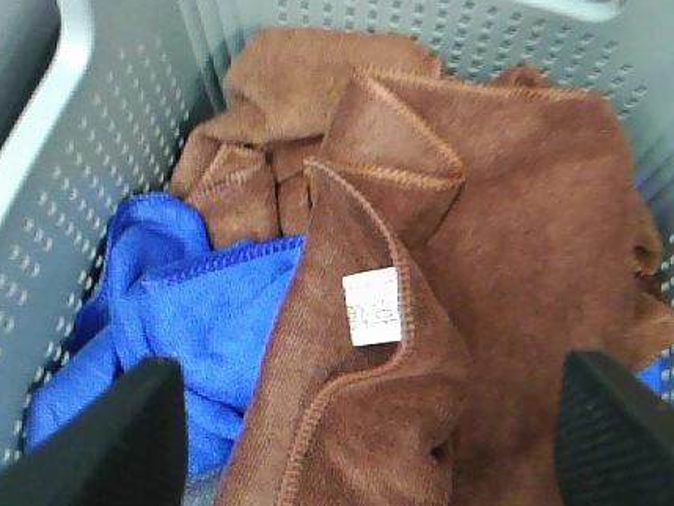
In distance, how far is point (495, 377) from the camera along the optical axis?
12.56 inches

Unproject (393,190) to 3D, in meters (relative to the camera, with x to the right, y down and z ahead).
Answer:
(0.023, -0.025, 0.308)

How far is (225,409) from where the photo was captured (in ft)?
1.02

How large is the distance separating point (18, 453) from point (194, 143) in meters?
0.15

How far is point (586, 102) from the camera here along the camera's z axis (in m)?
0.32

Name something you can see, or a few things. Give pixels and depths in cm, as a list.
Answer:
- towel [498,241]: 33.2 cm
- bunched brown cloth [271,124]: 34.4 cm
- blue cloth [168,304]: 30.9 cm
- small white tag [373,307]: 27.7 cm

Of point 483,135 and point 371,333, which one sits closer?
point 371,333

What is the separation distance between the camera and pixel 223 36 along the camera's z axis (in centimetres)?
36.4

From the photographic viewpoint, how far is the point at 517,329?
32.4 cm

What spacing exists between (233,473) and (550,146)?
184 millimetres

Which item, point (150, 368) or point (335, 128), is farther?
point (335, 128)

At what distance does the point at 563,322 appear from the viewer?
1.043 ft

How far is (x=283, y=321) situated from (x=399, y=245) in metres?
0.06

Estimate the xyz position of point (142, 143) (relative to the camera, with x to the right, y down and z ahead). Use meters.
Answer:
(-0.083, -0.047, 0.333)

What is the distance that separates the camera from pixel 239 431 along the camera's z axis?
0.29 m

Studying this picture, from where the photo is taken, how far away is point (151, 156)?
0.35m
